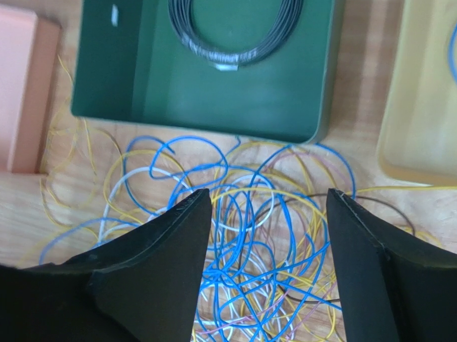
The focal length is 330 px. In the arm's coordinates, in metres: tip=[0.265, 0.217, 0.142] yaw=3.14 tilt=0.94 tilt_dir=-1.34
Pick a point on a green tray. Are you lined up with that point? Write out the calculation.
Green tray: pixel (145, 83)
Going straight down, the gripper lands at: (313, 183)
Gap right in the picture ≈ -0.159 m
Gap up in the picture ≈ 0.094 m
Picture right, in the arm's axes = (cos(yaw), sin(yaw)) = (cos(3.14), sin(3.14)) = (-1.000, 0.002)
Picture up, in the arm's axes = (-sin(yaw), cos(yaw)) = (-0.002, -1.000)
Move = gap right × picture right + gap up × picture up = -0.159 × (-1.000, 0.002) + 0.094 × (-0.002, -1.000) = (0.159, -0.094) m
Goal = tip + move = (0.265, 0.217) + (0.159, -0.094) = (0.424, 0.123) m
Length of the move = √(0.159² + (-0.094)²) = 0.185 m
Lined up (within 0.02 m)? 0.185 ≥ 0.02, so no
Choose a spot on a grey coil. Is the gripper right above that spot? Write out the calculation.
Grey coil: pixel (182, 18)
Going straight down, the gripper lands at: (313, 183)
Gap right in the picture ≈ -0.113 m
Gap up in the picture ≈ 0.147 m
Picture right, in the arm's axes = (cos(yaw), sin(yaw)) = (cos(3.14), sin(3.14)) = (-1.000, 0.002)
Picture up, in the arm's axes = (-sin(yaw), cos(yaw)) = (-0.002, -1.000)
Move = gap right × picture right + gap up × picture up = -0.113 × (-1.000, 0.002) + 0.147 × (-0.002, -1.000) = (0.113, -0.147) m
Goal = tip + move = (0.265, 0.217) + (0.113, -0.147) = (0.378, 0.070) m
Length of the move = √(0.113² + (-0.147)²) = 0.185 m
Lined up (within 0.02 m)? 0.185 ≥ 0.02, so no
